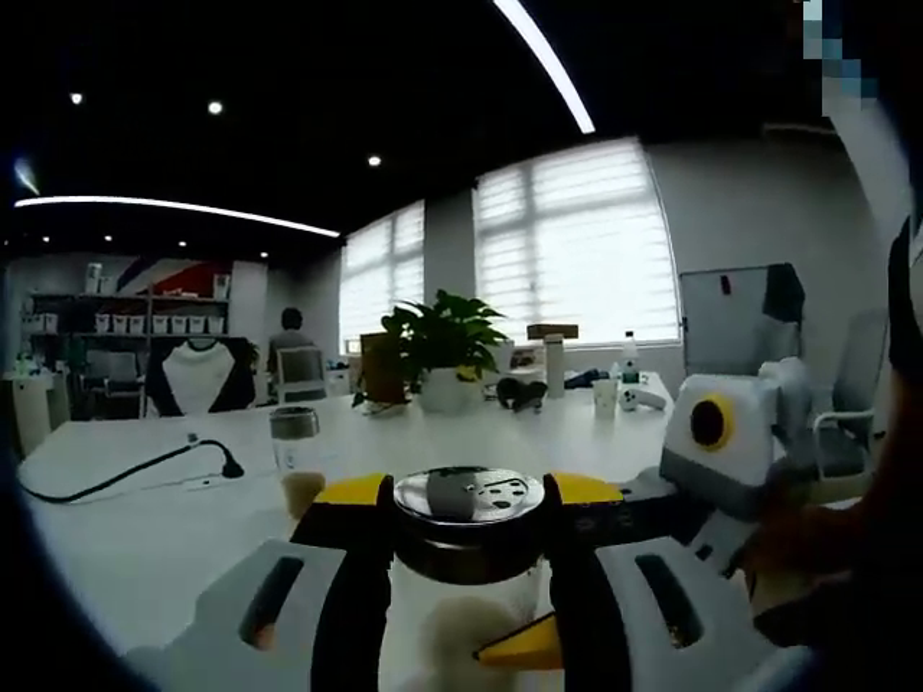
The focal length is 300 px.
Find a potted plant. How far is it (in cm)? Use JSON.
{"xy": [447, 338], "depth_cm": 87.8}
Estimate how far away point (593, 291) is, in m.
2.19
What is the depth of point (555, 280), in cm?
236.0
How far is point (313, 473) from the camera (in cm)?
26.6
